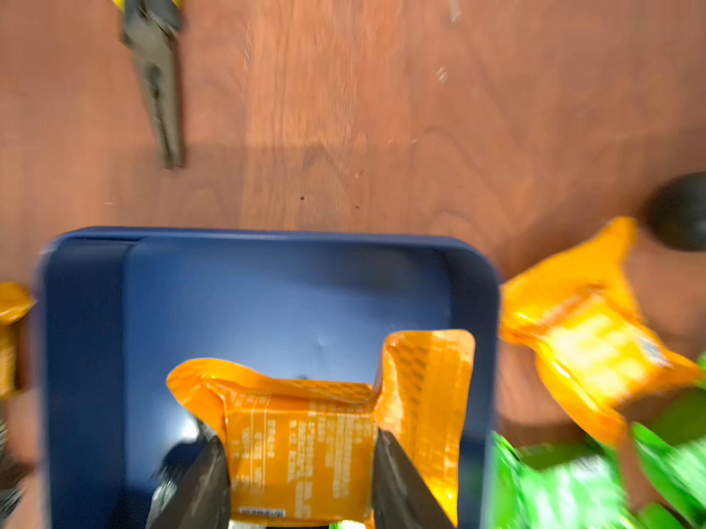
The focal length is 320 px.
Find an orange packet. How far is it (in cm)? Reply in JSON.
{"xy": [294, 428], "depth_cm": 8.0}
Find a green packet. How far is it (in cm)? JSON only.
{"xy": [559, 497], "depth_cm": 15.4}
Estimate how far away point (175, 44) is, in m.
0.178
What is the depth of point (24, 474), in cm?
20.4
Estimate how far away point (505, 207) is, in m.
0.168
